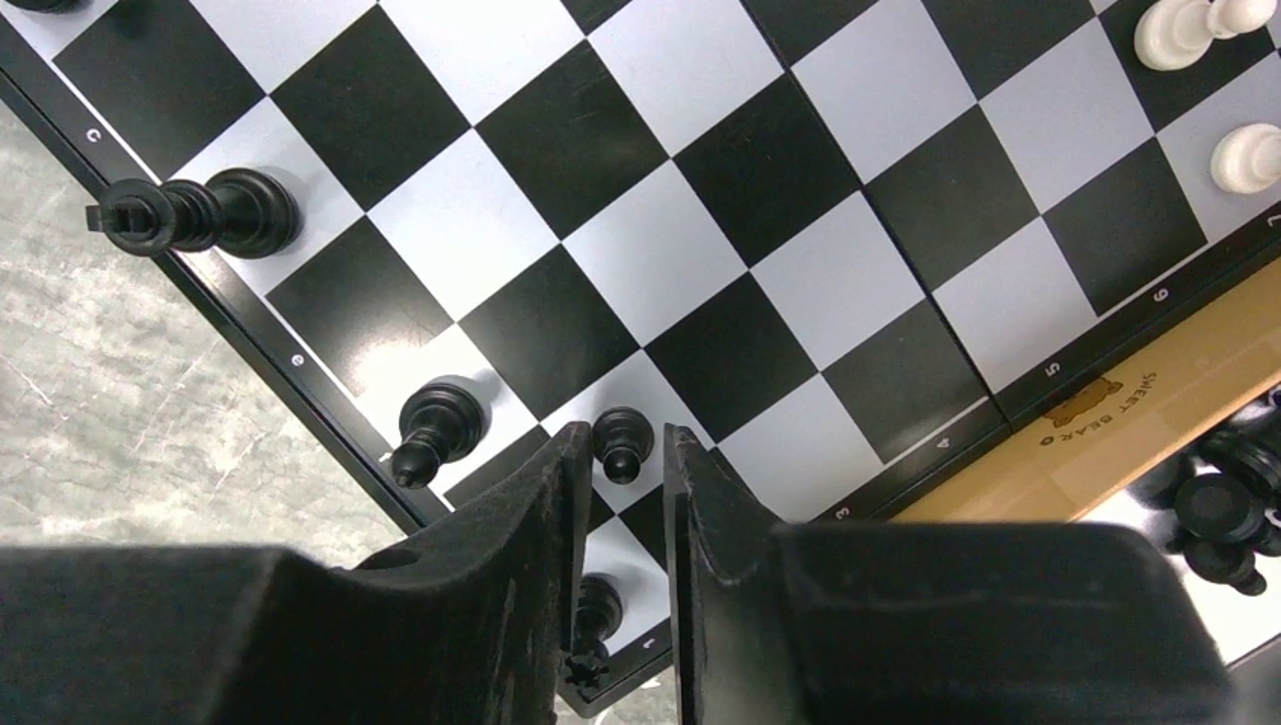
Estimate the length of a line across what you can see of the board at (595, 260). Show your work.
Real size ≈ 25.5 cm
Edges: (186, 260), (1242, 260)
Size in the image = 1242 - 186 = 1056 px
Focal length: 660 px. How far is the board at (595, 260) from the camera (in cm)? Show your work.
Distance from the camera = focal length * real size / size in the image = 660 * 25.5 / 1056 = 15.9 cm
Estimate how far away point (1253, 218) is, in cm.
15.9
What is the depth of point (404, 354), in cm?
15.7
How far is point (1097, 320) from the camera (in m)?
0.164
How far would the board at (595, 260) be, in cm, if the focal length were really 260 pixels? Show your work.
Distance from the camera = focal length * real size / size in the image = 260 * 25.5 / 1056 = 6.3 cm
